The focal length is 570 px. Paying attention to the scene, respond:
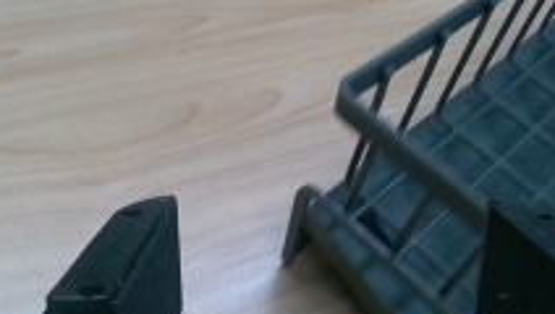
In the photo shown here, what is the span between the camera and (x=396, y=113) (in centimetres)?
28.7

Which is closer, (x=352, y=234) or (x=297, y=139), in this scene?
(x=352, y=234)

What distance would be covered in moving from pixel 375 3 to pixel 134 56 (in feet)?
0.476

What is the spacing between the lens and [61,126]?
0.859 feet

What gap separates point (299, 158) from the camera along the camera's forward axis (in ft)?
0.884

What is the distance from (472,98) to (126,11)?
185 millimetres

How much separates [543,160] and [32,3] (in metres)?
0.265

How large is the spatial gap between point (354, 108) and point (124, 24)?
183mm

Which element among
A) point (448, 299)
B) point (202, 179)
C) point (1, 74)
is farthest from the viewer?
point (1, 74)

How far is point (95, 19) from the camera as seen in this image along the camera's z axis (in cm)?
30.6

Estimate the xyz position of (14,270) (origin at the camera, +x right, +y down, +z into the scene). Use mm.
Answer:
(-102, 44, 217)

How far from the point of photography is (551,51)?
286 millimetres

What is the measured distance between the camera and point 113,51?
29.4cm

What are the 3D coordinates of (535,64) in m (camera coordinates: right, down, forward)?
(0.126, -0.045, 0.281)

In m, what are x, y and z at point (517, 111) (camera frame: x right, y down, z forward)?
(0.109, -0.021, 0.262)

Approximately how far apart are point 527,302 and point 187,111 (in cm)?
21.6

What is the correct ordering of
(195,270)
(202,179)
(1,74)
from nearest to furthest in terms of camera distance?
(195,270) → (202,179) → (1,74)

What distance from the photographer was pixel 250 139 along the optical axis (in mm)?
272

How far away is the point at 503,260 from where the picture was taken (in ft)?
0.287

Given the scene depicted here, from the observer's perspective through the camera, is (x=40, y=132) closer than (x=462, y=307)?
No

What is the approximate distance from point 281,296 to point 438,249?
0.065 metres

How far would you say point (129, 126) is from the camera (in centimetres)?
26.7
